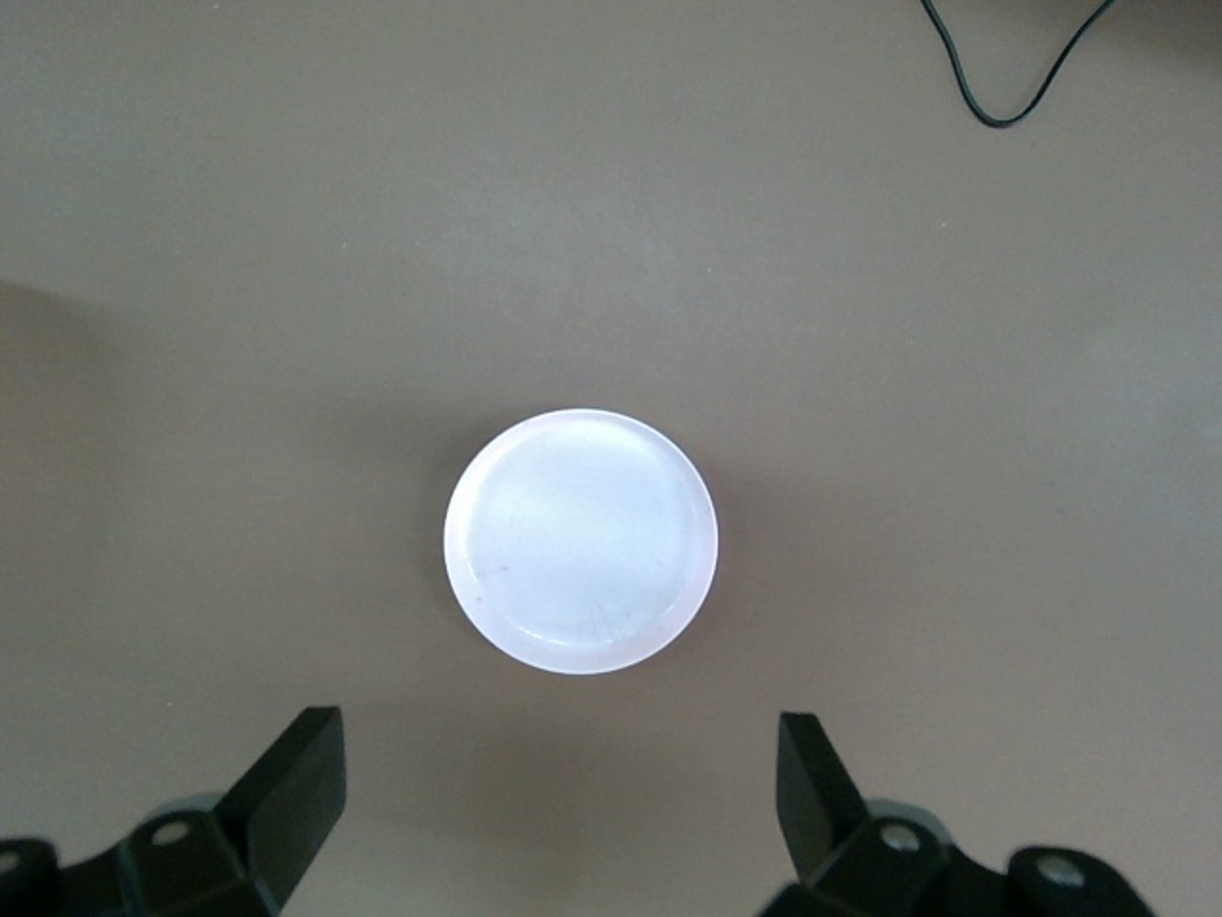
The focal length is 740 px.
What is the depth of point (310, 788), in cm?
13.4
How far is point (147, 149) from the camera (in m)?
0.470
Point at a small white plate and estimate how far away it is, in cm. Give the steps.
Pixel: (579, 520)
Opposite edges: (445, 541), (716, 541)
Size in the image = 716 - 445 = 271 px
Physical size ~ 18.5 cm
Depth = focal length * physical size / size in the image = 740 * 18.5 / 271 = 50.5 cm
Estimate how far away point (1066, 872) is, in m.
0.094
